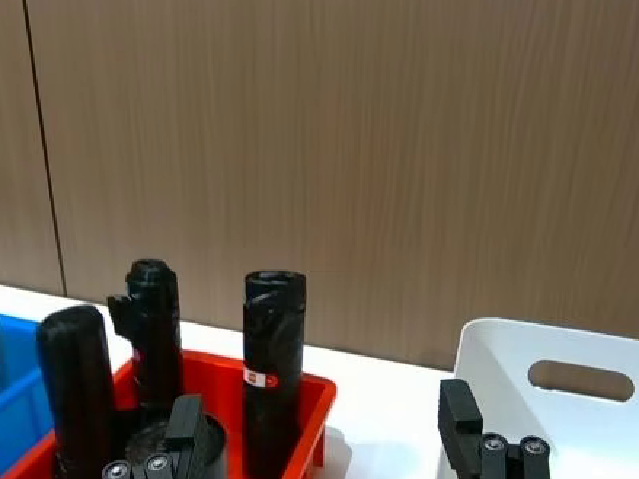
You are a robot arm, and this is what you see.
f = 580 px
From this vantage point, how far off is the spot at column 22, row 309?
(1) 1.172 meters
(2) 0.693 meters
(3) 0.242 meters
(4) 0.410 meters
2

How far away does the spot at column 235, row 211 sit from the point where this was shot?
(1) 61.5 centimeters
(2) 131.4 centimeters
1

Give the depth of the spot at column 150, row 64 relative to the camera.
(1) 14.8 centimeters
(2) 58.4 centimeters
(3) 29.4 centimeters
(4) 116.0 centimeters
2

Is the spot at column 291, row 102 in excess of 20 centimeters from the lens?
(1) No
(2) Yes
2

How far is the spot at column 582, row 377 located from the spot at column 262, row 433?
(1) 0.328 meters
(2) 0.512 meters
1

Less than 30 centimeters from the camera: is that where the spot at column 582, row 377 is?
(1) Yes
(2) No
2

